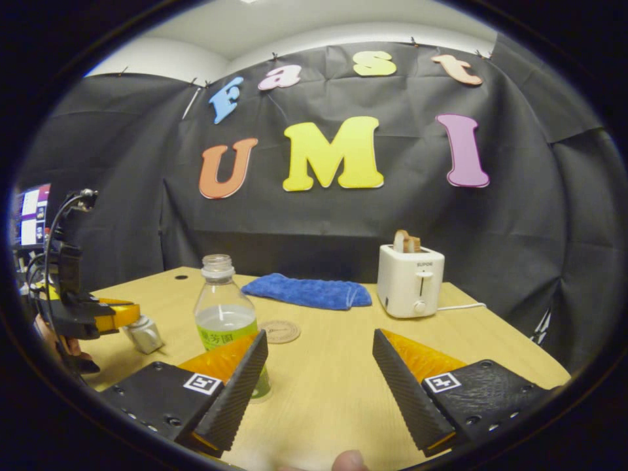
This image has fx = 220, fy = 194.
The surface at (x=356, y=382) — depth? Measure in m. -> 0.215 m
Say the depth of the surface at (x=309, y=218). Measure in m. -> 0.709 m
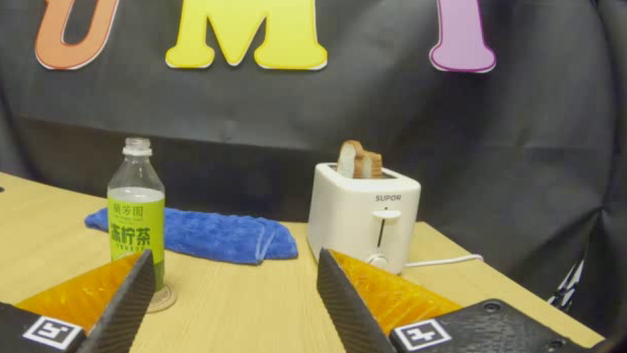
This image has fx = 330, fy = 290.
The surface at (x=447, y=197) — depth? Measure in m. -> 0.649 m
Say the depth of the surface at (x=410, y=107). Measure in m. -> 0.598 m
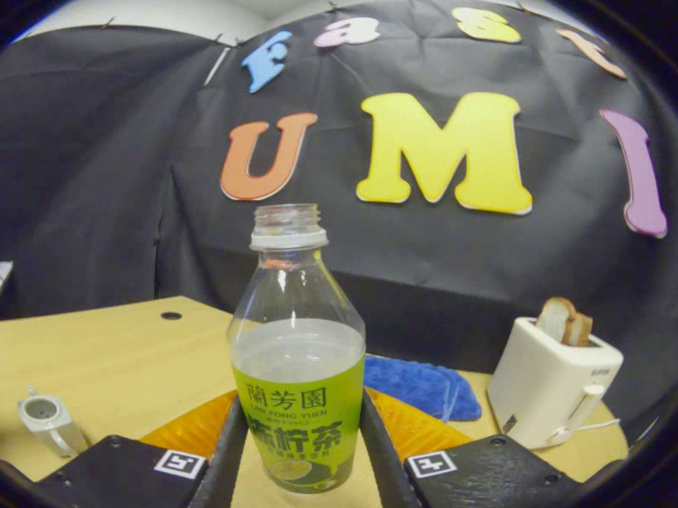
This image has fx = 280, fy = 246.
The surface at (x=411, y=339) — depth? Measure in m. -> 0.511 m
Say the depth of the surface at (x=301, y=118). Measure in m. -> 0.703 m
